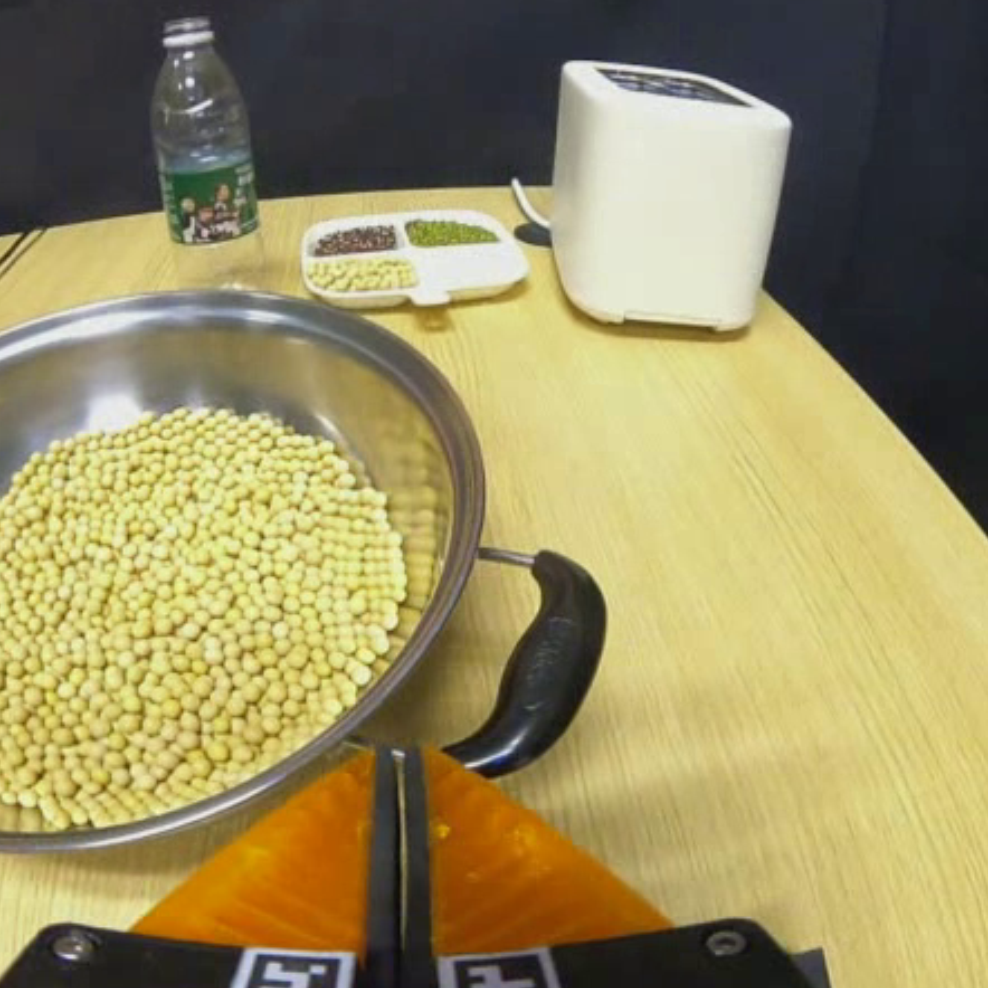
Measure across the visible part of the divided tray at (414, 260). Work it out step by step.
Actual span ≈ 15.1 cm
Edge pixels: (302, 258), (526, 258)
Span in the image = 526 − 302 = 224 px
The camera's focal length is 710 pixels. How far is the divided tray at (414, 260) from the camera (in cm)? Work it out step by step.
Depth = focal length × actual span / span in the image = 710 × 15.1 / 224 = 47.9 cm
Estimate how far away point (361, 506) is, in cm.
26.3
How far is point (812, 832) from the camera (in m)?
0.161
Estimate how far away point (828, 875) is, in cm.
14.8
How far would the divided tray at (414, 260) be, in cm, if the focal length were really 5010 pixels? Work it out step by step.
Depth = focal length × actual span / span in the image = 5010 × 15.1 / 224 = 337.7 cm
